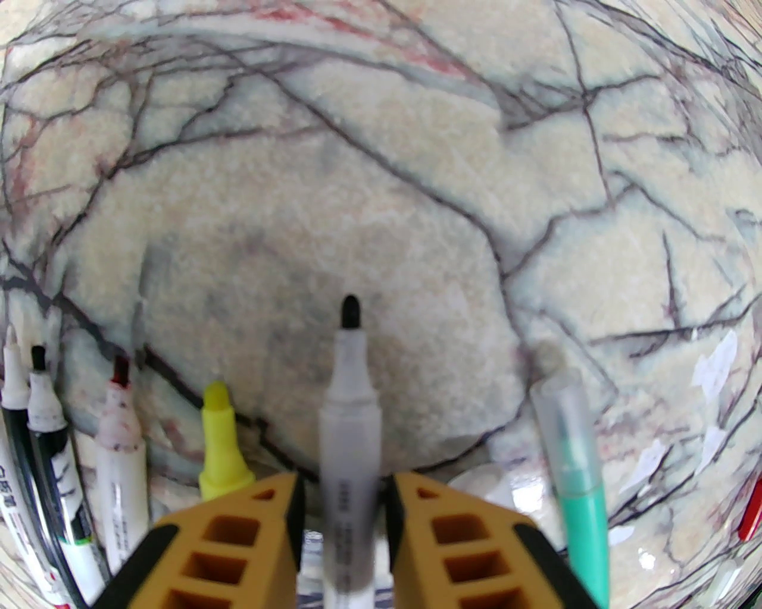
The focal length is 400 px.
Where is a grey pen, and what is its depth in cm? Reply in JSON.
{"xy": [351, 416], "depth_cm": 8.6}
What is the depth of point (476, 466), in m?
0.10
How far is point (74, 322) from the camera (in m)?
0.10
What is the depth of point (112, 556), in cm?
8.4
